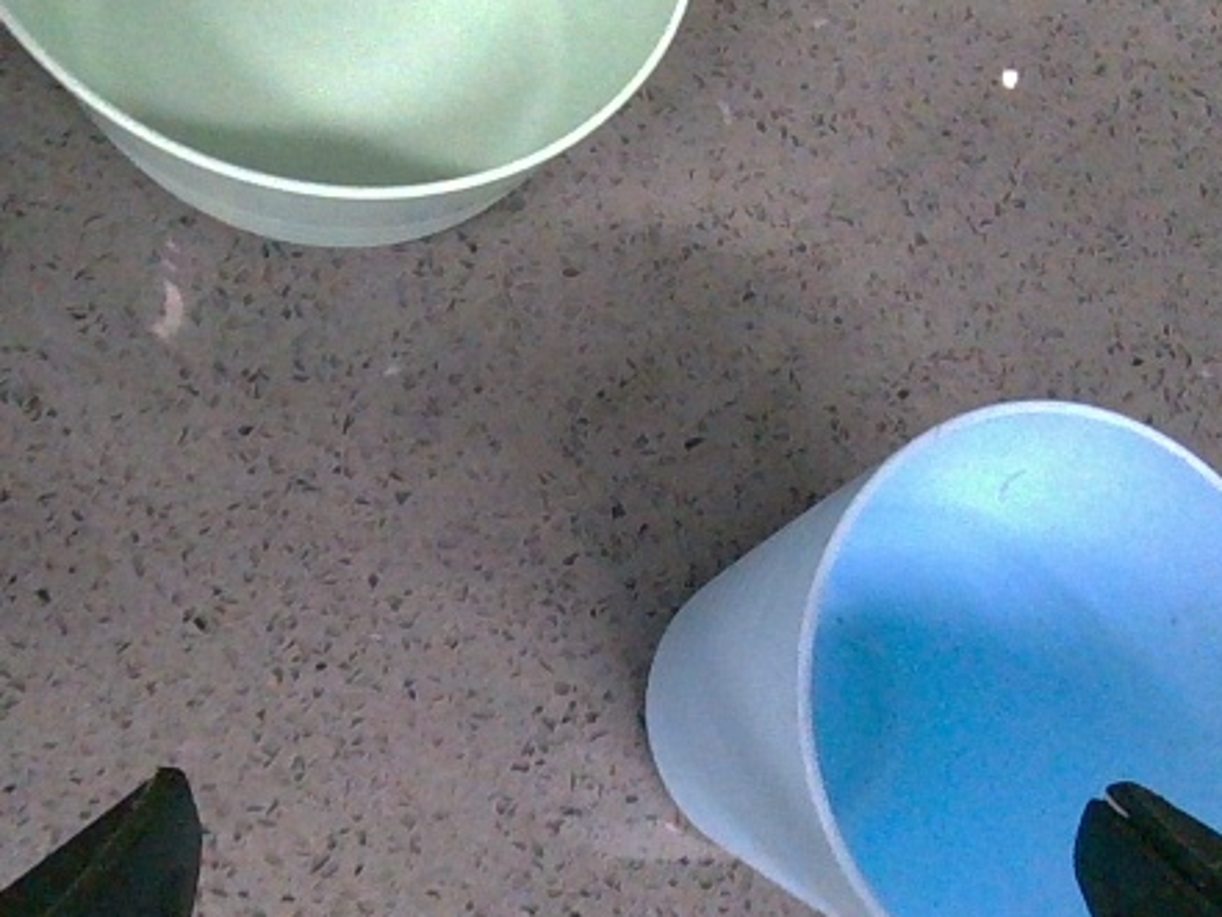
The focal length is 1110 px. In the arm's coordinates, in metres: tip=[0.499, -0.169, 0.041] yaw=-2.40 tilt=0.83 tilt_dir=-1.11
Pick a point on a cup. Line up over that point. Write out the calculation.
Cup: at (1040, 610)
Where the gripper would land: (403, 844)
Error right in the image ~ 0.090 m
Error up in the image ~ 0.037 m
Image right, in the arm's axes = (cos(yaw), sin(yaw)) = (cos(-2.40), sin(-2.40)) = (-0.737, -0.675)
Image up, in the arm's axes = (-sin(yaw), cos(yaw)) = (0.675, -0.737)
Move = error right * image right + error up * image up = 0.090 * (-0.737, -0.675) + 0.037 * (0.675, -0.737) = (-0.041, -0.088) m
Target = tip + move = (0.499, -0.169) + (-0.041, -0.088) = (0.458, -0.257) m
Distance to move = sqrt((-0.041)**2 + (-0.088)**2) = 0.097 m
Lined up before moving (within 0.02 m)? 0.097 >= 0.02, so no
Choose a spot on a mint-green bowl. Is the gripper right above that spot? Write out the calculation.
Mint-green bowl: at (325, 70)
Where the gripper would land: (403, 844)
Error right in the image ~ -0.026 m
Error up in the image ~ 0.142 m
Image right, in the arm's axes = (cos(yaw), sin(yaw)) = (cos(-2.40), sin(-2.40)) = (-0.737, -0.675)
Image up, in the arm's axes = (-sin(yaw), cos(yaw)) = (0.675, -0.737)
Move = error right * image right + error up * image up = -0.026 * (-0.737, -0.675) + 0.142 * (0.675, -0.737) = (0.115, -0.087) m
Target = tip + move = (0.499, -0.169) + (0.115, -0.087) = (0.614, -0.256) m
Distance to move = sqrt(0.115**2 + (-0.087)**2) = 0.144 m
Lined up (within 0.02 m)? 0.144 >= 0.02, so no
